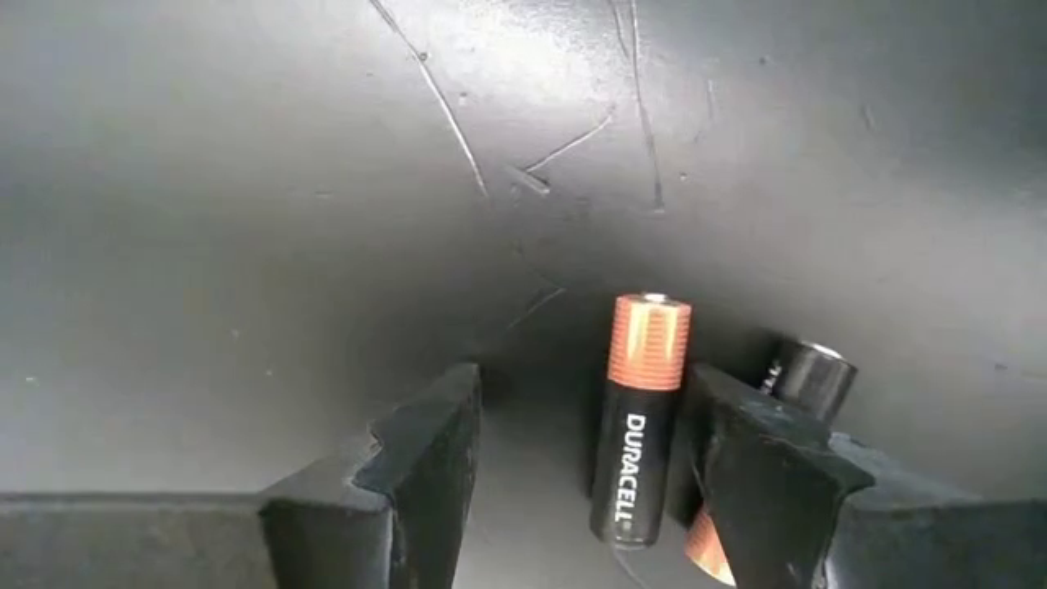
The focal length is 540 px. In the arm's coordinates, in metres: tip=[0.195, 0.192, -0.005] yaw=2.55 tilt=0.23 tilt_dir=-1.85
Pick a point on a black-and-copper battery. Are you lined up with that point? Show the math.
Black-and-copper battery: pixel (642, 350)
Going straight down, the gripper lands at: (579, 375)
Error right in the image ~ 0.012 m
Error up in the image ~ 0.008 m
Image right, in the arm's axes = (cos(yaw), sin(yaw)) = (cos(2.55), sin(2.55)) = (-0.830, 0.558)
Image up, in the arm's axes = (-sin(yaw), cos(yaw)) = (-0.558, -0.830)
Move = error right * image right + error up * image up = 0.012 * (-0.830, 0.558) + 0.008 * (-0.558, -0.830) = (-0.014, 0.000) m
New position = tip + move = (0.195, 0.192) + (-0.014, 0.000) = (0.181, 0.192) m
Length of the move = sqrt((-0.014)**2 + 0.000**2) = 0.014 m
Lined up (within 0.02 m)? 0.014 < 0.02, so yes
